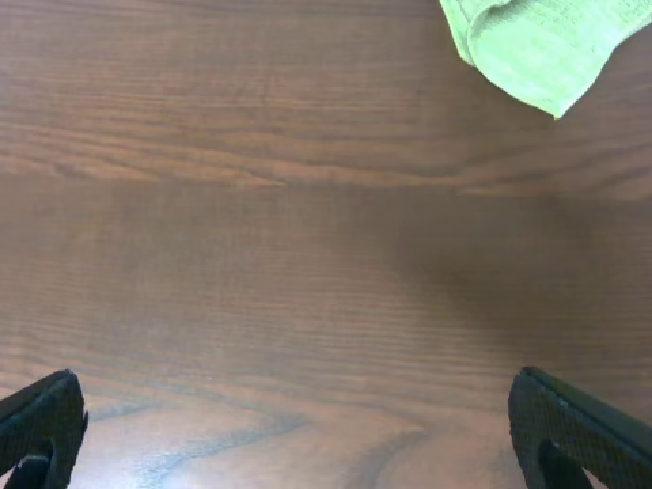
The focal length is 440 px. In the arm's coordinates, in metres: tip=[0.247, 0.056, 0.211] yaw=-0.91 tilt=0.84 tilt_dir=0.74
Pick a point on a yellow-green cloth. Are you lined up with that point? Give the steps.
Yellow-green cloth: at (539, 42)
Where the gripper would land if lowered vertically: (318, 422)
Gap right in the image ≈ 0.188 m
Gap up in the image ≈ 0.286 m
Image right, in the arm's axes = (cos(yaw), sin(yaw)) = (cos(-0.91), sin(-0.91)) = (0.614, -0.790)
Image up, in the arm's axes = (-sin(yaw), cos(yaw)) = (0.790, 0.614)
Move = gap right × image right + gap up × image up = 0.188 × (0.614, -0.790) + 0.286 × (0.790, 0.614) = (0.341, 0.027) m
Target = tip + move = (0.247, 0.056) + (0.341, 0.027) = (0.588, 0.083) m
Length of the move = √(0.341² + 0.027²) = 0.342 m
Lined up (within 0.02 m)? 0.342 ≥ 0.02, so no
